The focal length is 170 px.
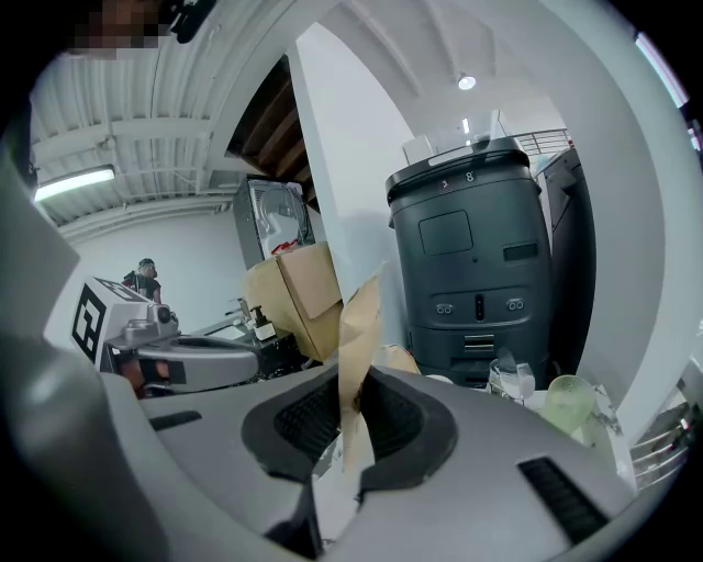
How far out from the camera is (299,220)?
1453 millimetres

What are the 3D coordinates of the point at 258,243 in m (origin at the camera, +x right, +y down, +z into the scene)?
(-0.747, -0.310, 1.179)

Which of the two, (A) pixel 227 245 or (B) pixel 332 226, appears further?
(A) pixel 227 245

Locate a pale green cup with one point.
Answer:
(568,405)

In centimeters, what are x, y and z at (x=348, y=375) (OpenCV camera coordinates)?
(-0.3, 5.2, 8.5)

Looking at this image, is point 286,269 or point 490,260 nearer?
point 490,260

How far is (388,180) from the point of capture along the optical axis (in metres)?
0.497

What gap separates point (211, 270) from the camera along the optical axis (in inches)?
89.05

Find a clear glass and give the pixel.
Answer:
(513, 383)

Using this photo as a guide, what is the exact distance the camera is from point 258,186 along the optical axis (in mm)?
1157

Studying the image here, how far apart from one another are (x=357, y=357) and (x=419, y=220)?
53.6 cm

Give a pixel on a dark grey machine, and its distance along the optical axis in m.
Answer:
(472, 256), 0.437 m

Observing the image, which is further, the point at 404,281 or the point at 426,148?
the point at 426,148

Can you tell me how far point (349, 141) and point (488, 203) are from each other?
70.5cm

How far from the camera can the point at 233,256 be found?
8.354ft

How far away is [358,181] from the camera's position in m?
0.702

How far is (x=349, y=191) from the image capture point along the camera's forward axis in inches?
25.59

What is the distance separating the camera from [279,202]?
1.308m

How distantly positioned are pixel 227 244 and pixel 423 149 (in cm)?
320.4

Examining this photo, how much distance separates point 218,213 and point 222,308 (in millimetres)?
1681
